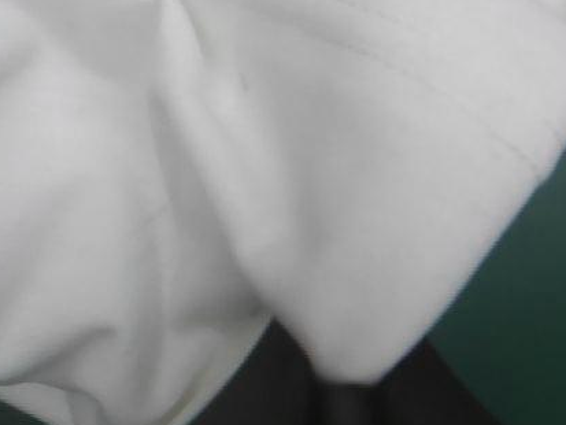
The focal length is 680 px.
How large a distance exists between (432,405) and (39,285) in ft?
0.258

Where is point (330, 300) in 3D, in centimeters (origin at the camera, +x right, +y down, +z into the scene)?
(0.8, 1.4, 10.7)

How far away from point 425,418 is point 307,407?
1.6cm

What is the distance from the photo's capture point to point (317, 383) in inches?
3.78

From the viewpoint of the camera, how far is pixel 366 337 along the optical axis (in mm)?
97

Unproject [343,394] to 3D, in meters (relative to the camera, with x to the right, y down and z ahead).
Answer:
(0.009, 0.026, 0.098)

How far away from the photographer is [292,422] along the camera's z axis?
0.265 feet

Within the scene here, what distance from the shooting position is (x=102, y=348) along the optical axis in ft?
0.431

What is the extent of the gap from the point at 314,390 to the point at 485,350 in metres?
0.116

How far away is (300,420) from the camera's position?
0.273 feet

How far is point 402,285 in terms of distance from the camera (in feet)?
0.345

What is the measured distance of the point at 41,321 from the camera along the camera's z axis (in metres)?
0.129

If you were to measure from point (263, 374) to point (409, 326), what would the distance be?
24 mm

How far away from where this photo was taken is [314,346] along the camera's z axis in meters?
0.099

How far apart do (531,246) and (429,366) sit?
109 millimetres

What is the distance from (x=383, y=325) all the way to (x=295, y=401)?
0.023m

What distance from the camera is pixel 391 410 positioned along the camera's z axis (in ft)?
0.279

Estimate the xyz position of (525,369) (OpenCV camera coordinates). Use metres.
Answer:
(0.070, 0.045, 0.195)
